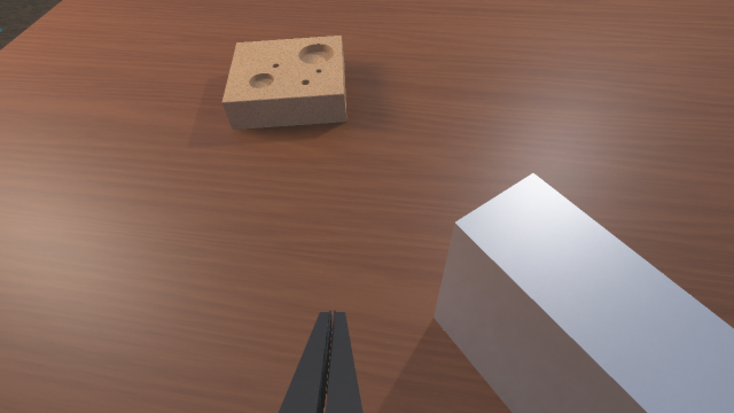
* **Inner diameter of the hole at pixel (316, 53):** 35 millimeters
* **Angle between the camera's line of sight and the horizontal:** 52°
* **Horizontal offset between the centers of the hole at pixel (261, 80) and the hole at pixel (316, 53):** 64 millimeters
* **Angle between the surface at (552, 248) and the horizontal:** 0°
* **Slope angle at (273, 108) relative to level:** 90°
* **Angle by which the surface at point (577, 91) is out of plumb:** 90°
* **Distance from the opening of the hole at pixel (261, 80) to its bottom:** 6 millimeters
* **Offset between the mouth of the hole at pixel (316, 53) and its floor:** 9 millimeters
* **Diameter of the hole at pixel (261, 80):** 23 millimeters
